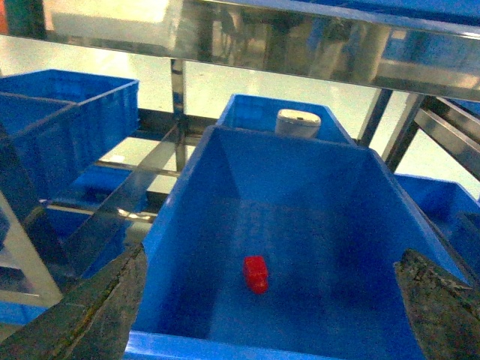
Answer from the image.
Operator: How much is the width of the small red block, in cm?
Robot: 3.9
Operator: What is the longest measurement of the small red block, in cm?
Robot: 6.0
